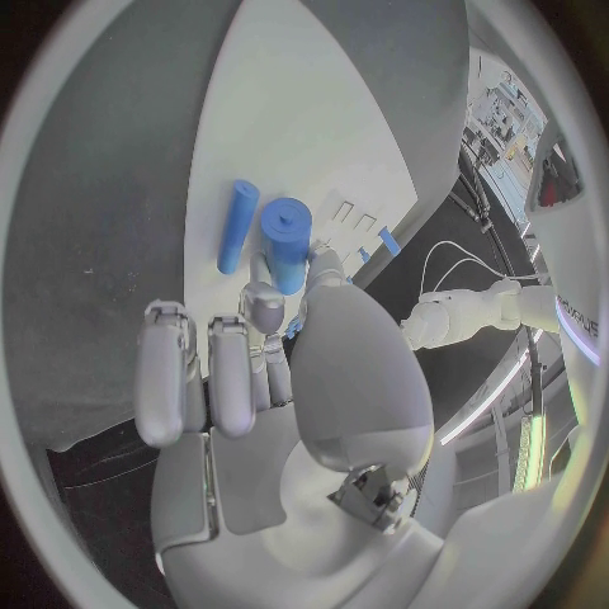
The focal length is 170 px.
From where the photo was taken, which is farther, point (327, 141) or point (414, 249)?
point (414, 249)

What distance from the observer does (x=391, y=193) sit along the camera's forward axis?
194mm

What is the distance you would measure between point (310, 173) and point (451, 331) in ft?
1.448

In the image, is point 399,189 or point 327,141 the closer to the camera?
point 327,141

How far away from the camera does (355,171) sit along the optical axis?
127mm

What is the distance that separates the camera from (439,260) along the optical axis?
1.931 feet

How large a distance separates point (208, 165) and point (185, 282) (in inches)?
2.81

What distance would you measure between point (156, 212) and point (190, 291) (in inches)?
2.43

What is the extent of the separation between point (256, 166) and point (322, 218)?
0.269 feet

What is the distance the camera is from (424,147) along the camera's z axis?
0.152 m

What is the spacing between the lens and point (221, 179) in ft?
0.243

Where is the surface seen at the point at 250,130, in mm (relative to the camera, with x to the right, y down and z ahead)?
(-23, -66, 63)

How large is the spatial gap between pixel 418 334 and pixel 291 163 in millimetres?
409

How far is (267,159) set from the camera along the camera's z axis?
0.262 ft

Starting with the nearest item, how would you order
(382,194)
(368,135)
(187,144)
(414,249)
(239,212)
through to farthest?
1. (187,144)
2. (239,212)
3. (368,135)
4. (382,194)
5. (414,249)

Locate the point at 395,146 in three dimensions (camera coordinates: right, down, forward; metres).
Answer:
(0.096, -0.125, 0.126)

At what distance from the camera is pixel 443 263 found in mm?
579

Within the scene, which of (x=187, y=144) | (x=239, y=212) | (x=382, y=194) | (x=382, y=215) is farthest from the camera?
(x=382, y=215)

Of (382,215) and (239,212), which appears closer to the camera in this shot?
(239,212)

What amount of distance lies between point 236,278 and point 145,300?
0.077m

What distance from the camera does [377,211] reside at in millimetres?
208

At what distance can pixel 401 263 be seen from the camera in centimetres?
71.8

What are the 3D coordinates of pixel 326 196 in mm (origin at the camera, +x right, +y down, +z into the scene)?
(24, -72, 131)
